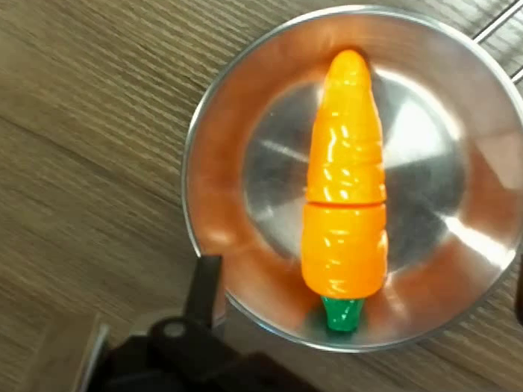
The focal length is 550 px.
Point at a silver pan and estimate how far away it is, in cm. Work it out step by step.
Location: (453, 111)
Edge pixels: (408, 13), (481, 299)
Size in pixels = √((481 − 408)² + (299 − 13)²) = 295 px
Actual size ≈ 11.3 cm
Depth = focal length × actual size / size in pixels = 550 × 11.3 / 295 = 21.1 cm
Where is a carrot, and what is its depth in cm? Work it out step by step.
Location: (343, 213)
Edge pixels: (341, 329), (352, 51)
Size in pixels = √((352 − 341)² + (329 − 51)²) = 278 px
Actual size ≈ 10.7 cm
Depth = focal length × actual size / size in pixels = 550 × 10.7 / 278 = 21.2 cm
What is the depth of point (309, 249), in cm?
20.8
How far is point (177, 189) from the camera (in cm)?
24.2
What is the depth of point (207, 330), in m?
0.117
